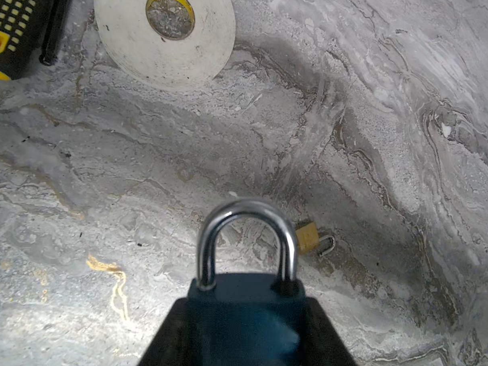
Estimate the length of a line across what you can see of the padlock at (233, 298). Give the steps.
True span ≈ 3.6 cm
Edges: (188, 298), (305, 298)
Span in the image = 305 − 188 = 117 px
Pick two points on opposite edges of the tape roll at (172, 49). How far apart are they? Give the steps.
True span ≈ 11.7 cm
Edges: (97, 22), (232, 8)
Span in the image = √((232 − 97)² + (22 − 8)²) = 136 px
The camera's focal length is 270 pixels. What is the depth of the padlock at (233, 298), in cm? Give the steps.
Distance from the camera = focal length × true span / span in the image = 270 × 3.6 / 117 = 8.3 cm
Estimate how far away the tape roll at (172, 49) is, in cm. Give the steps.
Distance from the camera = focal length × true span / span in the image = 270 × 11.7 / 136 = 23.2 cm
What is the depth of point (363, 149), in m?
0.322
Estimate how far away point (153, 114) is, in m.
0.232
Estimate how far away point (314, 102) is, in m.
0.299
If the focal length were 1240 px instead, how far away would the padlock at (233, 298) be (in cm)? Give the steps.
Distance from the camera = focal length × true span / span in the image = 1240 × 3.6 / 117 = 38.2 cm
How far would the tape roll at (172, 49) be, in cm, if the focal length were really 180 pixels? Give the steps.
Distance from the camera = focal length × true span / span in the image = 180 × 11.7 / 136 = 15.5 cm
